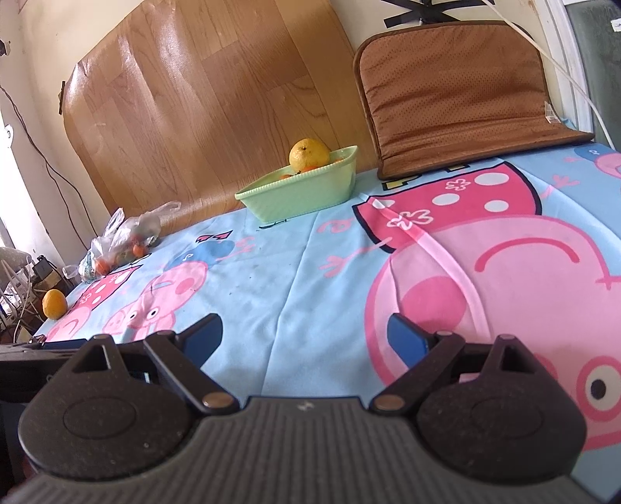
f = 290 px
quick q: the point at (283, 226) under 30 inches from the cam? Format: JSON
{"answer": true}
distance from camera to the point at (370, 366) (inches)? No need to be exact. Format: JSON
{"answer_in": 6}
What's the camera depth reading for the point at (485, 79) (inches)? No need to be exact. Format: JSON
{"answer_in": 15}
Which of these two is further from the camera: the point at (112, 210), the point at (281, 39)? Format: JSON
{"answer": "point at (112, 210)"}
Please give distance of the point at (540, 251) from the point at (370, 366). In inches, please. No need to be exact. Format: JSON
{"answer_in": 5}
Is the point at (540, 251) at a shallower depth than the point at (261, 210)? Format: JSON
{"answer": true}
How long would a straight line from the point at (112, 210) to the point at (261, 210) be (inches)? No need to be exact. Format: JSON
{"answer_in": 24}
